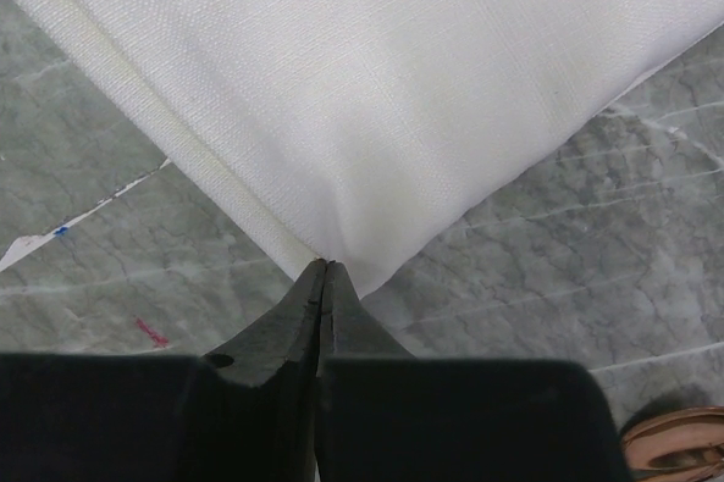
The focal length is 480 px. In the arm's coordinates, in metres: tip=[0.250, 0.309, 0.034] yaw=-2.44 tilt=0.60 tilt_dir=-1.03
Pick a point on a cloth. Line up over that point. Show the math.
Cloth: pixel (348, 79)
Where the gripper would land: (321, 249)
Error right in the image ≈ 0.008 m
Error up in the image ≈ 0.057 m
Image right, in the arm's axes = (cos(yaw), sin(yaw)) = (cos(-2.44), sin(-2.44)) = (-0.764, -0.645)
Image up, in the arm's axes = (-sin(yaw), cos(yaw)) = (0.645, -0.764)
Move = error right * image right + error up * image up = 0.008 * (-0.764, -0.645) + 0.057 * (0.645, -0.764) = (0.031, -0.049) m
New position = tip + move = (0.250, 0.309) + (0.031, -0.049) = (0.281, 0.260) m
Length of the move = sqrt(0.031^2 + (-0.049)^2) = 0.058 m
Lined up already (within 0.02 m)? 0.058 >= 0.02, so no
